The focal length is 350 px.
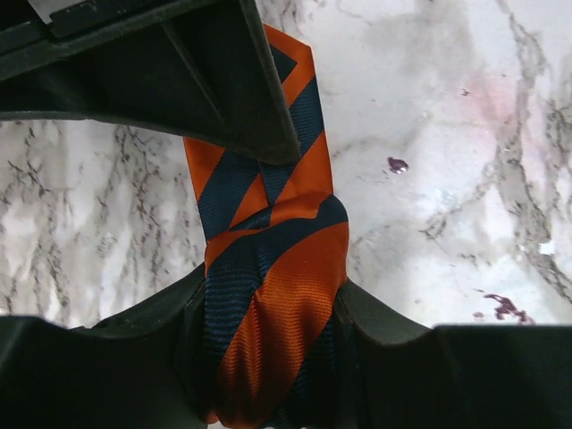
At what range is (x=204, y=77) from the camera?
0.11 meters

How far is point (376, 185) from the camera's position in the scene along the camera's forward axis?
0.535ft

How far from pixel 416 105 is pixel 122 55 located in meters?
0.13

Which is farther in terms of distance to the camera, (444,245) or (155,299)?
(444,245)

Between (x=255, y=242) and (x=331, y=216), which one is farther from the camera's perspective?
(x=331, y=216)

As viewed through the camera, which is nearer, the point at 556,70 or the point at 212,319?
the point at 212,319

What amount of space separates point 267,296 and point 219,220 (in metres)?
0.07

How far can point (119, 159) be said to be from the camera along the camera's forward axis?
0.557 feet

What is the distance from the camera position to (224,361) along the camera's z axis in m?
0.09

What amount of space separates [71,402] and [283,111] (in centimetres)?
10.6

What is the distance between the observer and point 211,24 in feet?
0.32

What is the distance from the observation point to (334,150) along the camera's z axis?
0.17 m

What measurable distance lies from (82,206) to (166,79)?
9.4cm

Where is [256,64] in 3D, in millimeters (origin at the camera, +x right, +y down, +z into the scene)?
(-10, -48, 108)

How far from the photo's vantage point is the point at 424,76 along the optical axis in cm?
17.0

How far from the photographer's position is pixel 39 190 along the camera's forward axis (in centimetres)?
16.9

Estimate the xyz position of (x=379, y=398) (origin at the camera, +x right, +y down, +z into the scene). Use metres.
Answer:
(0.013, 0.025, 0.049)
